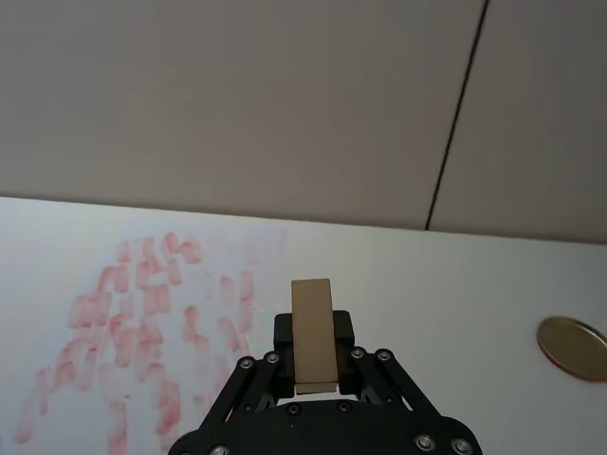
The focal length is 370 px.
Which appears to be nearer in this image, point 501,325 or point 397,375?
point 397,375

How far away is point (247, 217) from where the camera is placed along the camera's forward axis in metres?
0.485

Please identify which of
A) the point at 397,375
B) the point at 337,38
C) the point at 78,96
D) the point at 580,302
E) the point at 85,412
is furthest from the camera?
the point at 78,96

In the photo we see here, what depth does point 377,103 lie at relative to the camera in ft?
1.313

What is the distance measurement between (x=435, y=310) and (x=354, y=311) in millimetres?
83

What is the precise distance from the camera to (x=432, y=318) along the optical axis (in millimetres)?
368

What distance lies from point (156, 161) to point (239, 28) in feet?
0.651

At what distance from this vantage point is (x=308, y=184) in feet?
1.553

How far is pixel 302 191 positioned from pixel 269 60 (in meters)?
0.164

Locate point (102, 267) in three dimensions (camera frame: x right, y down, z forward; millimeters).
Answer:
(-218, 44, 408)

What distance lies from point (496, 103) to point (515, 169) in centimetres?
8.8

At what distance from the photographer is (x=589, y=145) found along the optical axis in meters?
0.405

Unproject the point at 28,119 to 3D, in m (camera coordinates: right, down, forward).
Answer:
(-0.333, -0.132, 0.452)

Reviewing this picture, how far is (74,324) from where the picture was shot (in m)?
0.351

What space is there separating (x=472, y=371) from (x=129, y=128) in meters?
0.450

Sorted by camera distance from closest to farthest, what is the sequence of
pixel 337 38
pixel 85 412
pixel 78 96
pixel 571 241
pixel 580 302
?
pixel 85 412 < pixel 337 38 < pixel 580 302 < pixel 78 96 < pixel 571 241

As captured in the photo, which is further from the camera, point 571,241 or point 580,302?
point 571,241

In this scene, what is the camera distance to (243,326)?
356 mm

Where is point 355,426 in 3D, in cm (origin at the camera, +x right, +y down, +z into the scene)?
(1.5, 5.6, 10.5)

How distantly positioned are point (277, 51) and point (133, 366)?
32.7 cm

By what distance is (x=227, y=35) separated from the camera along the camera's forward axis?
371mm

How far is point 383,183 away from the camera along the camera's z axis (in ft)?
1.515
